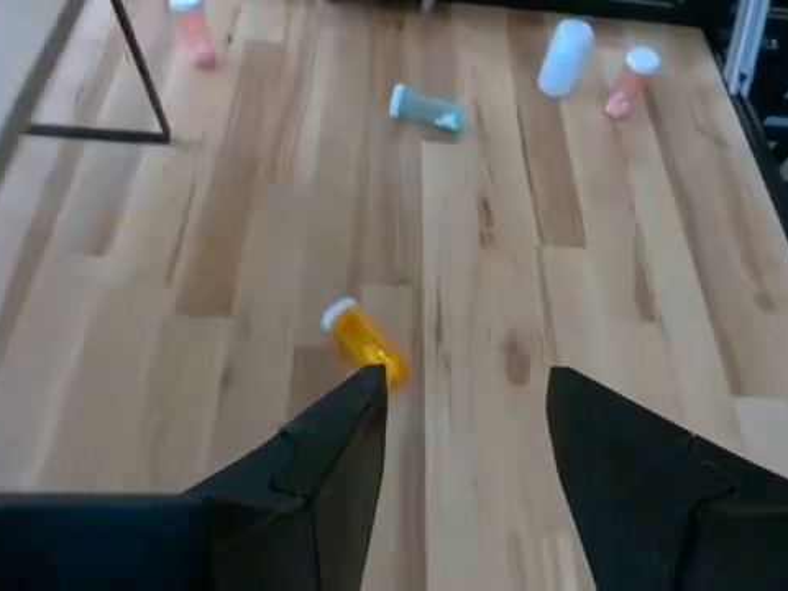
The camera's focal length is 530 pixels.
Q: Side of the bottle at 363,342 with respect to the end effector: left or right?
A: The side of the gripper that the bottle at 363,342 is on is the left.
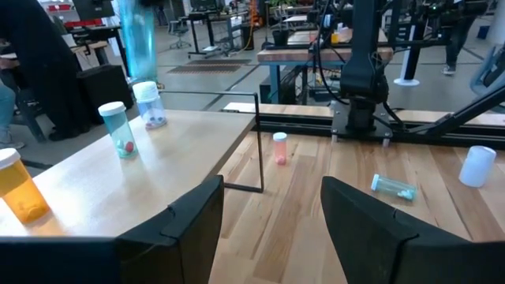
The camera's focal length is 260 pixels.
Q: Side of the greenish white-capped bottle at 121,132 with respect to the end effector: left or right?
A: The side of the gripper that the greenish white-capped bottle at 121,132 is on is the left.
